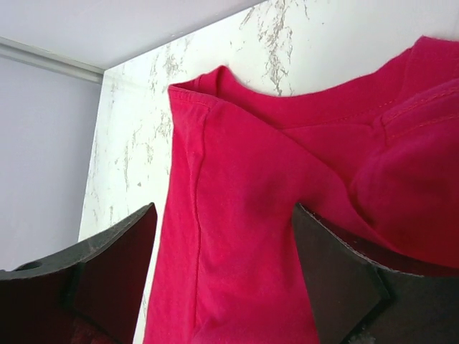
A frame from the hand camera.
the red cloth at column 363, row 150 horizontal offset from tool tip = 6.3cm to the right
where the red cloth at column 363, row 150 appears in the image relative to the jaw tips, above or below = above
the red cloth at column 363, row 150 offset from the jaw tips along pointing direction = 0.8cm
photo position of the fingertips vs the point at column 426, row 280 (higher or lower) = higher
